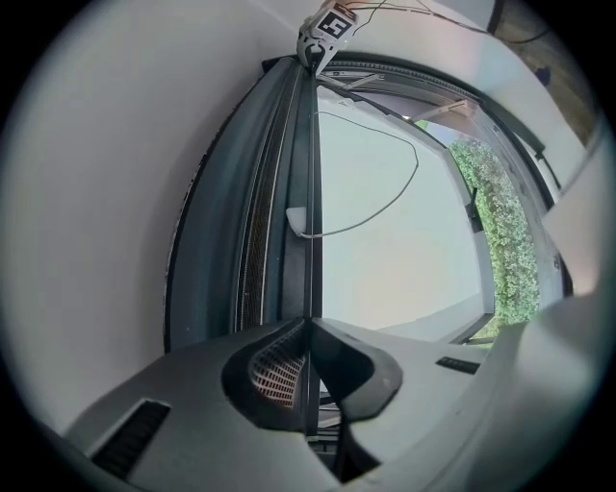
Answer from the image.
The camera sees pixel [370, 295] at a depth of 9.3 inches.
Measured point to point, pixel [416, 190] and pixel [181, 182] are 21.1 inches apart.
Seen from the camera, pixel [424, 305] lies at a depth of 10.2 inches.
Pixel [416, 190] is at a depth of 13.9 inches.
